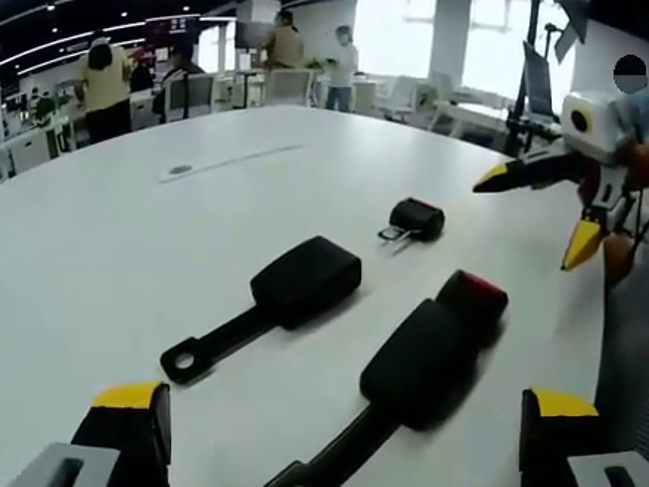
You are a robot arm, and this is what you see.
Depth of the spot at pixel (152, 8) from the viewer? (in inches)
169.3

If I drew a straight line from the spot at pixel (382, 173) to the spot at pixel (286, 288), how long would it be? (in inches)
12.6

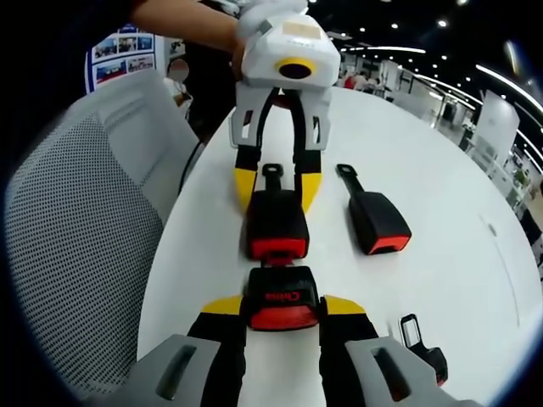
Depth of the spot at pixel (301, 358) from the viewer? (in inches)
3.9

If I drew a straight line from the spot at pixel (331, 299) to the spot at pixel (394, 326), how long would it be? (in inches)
3.5

